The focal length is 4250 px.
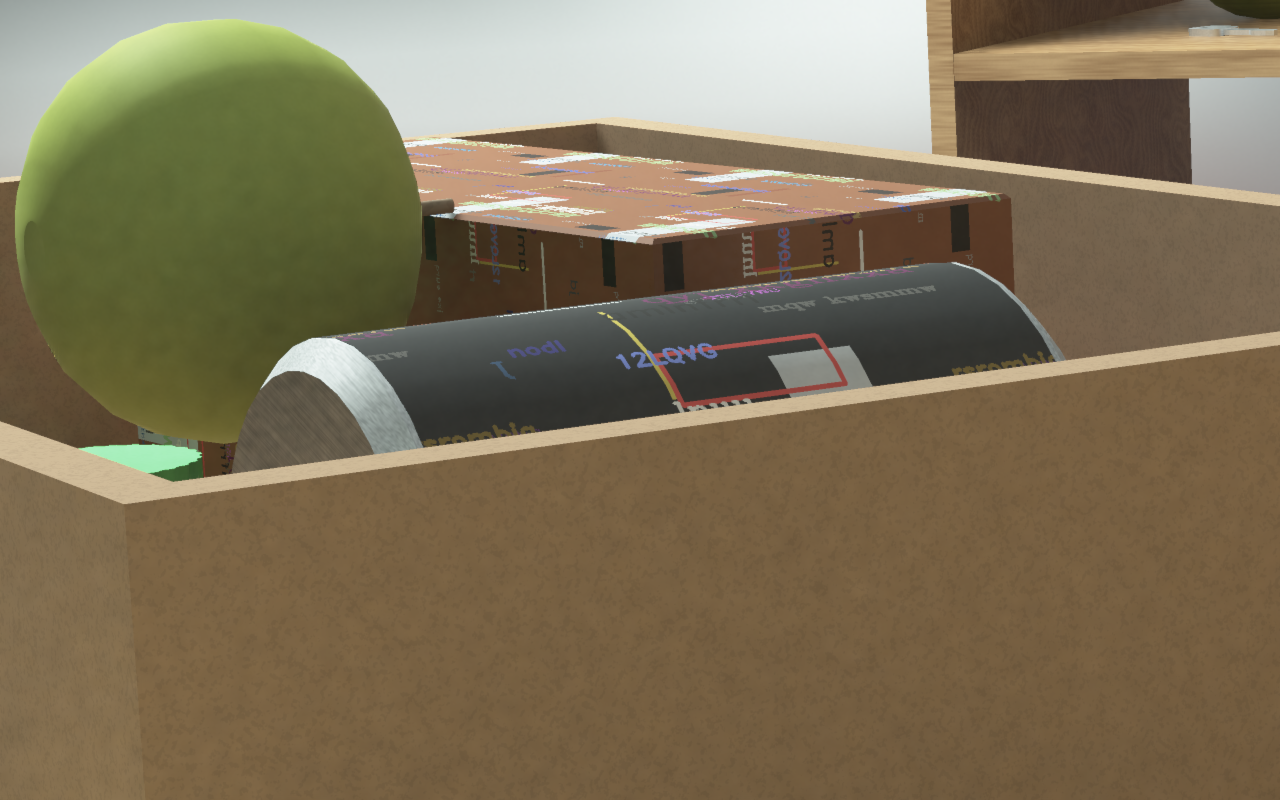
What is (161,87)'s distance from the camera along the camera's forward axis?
2.197 feet

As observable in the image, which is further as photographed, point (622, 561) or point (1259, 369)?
point (1259, 369)

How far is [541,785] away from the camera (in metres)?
0.505

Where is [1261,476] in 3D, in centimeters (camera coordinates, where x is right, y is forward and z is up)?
(8.0, 54.9, -1.0)

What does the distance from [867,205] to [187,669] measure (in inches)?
9.35

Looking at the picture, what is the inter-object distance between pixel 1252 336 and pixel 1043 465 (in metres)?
0.041

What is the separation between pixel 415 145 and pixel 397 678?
1.165ft

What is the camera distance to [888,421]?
0.522m

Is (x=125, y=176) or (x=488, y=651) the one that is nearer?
(x=488, y=651)

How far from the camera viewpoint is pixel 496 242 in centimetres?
70.2

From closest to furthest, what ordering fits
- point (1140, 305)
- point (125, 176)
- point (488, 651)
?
point (488, 651), point (125, 176), point (1140, 305)

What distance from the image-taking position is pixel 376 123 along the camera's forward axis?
68.2cm

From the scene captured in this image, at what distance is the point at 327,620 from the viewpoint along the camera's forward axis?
0.489 meters

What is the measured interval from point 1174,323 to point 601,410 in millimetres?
181

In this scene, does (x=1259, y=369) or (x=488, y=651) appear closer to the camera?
(x=488, y=651)

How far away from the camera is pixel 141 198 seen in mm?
663

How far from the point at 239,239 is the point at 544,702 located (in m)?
0.177

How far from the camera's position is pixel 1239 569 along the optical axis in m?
0.549

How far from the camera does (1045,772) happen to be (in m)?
0.539

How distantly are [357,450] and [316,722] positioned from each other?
86mm

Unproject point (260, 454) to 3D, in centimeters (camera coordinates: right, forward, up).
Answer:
(-5.4, 60.2, -0.8)

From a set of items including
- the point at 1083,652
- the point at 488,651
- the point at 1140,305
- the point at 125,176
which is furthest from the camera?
the point at 1140,305

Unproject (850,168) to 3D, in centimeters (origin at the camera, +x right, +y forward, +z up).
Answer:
(4.1, 82.1, 4.5)
